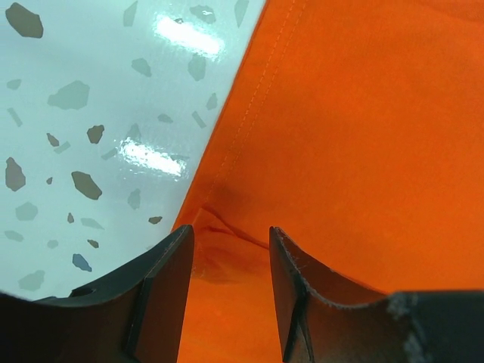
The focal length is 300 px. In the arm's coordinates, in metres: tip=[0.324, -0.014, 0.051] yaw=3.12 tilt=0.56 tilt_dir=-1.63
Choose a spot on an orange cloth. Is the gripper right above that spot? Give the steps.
Orange cloth: at (346, 144)
Where the gripper would land: (231, 204)
Gap right in the image ≈ 0.070 m
Gap up in the image ≈ 0.039 m
Image right, in the arm's axes = (cos(yaw), sin(yaw)) = (cos(3.12), sin(3.12)) = (-1.000, 0.022)
Image up, in the arm's axes = (-sin(yaw), cos(yaw)) = (-0.022, -1.000)
Move = gap right × image right + gap up × image up = 0.070 × (-1.000, 0.022) + 0.039 × (-0.022, -1.000) = (-0.071, -0.037) m
Goal = tip + move = (0.324, -0.014) + (-0.071, -0.037) = (0.253, -0.051) m
Distance to move = √((-0.071)² + (-0.037)²) = 0.080 m
Lined up (within 0.02 m)? 0.080 ≥ 0.02, so no
